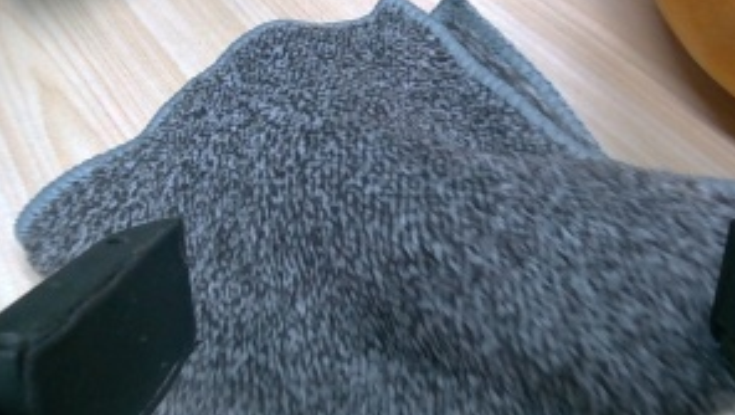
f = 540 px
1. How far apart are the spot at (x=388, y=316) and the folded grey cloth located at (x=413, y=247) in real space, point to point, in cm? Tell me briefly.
Around 1.6 cm, point to point.
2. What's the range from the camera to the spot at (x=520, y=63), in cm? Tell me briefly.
17.1 cm or so.
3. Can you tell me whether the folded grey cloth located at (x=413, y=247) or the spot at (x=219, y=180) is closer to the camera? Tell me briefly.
The folded grey cloth located at (x=413, y=247) is closer.
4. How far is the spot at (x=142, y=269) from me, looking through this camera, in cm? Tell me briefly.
Somewhere near 7.4 cm.
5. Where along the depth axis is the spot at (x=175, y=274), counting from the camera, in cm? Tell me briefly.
The camera is 8.1 cm from the spot at (x=175, y=274).
